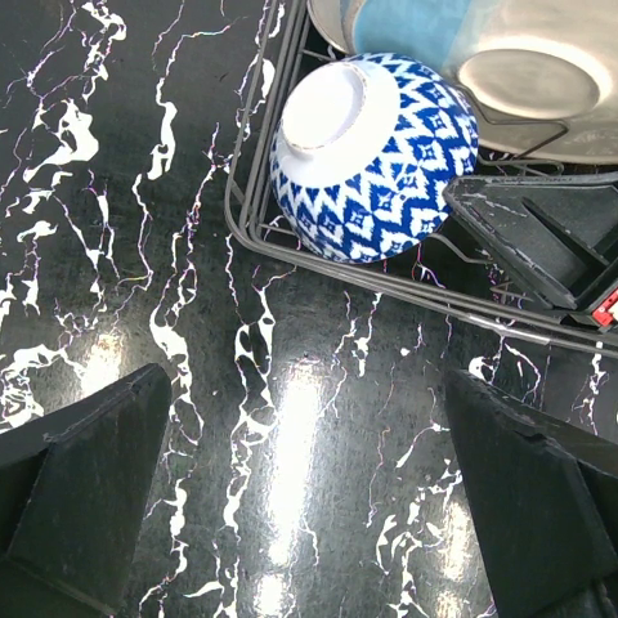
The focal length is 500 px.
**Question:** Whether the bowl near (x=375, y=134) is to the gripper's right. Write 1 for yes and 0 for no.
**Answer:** 1

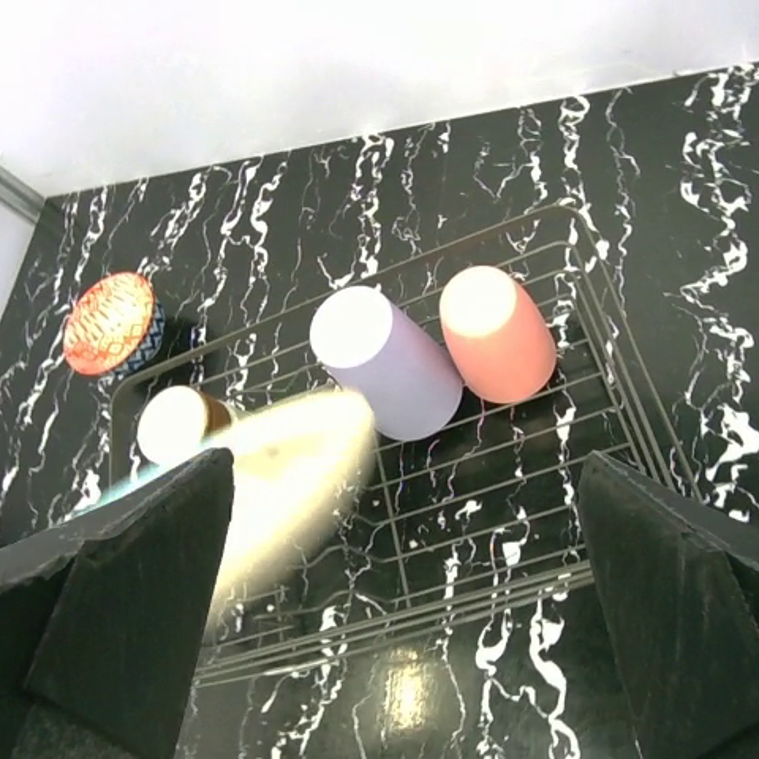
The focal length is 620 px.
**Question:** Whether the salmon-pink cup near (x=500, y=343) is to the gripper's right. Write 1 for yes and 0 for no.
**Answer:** 1

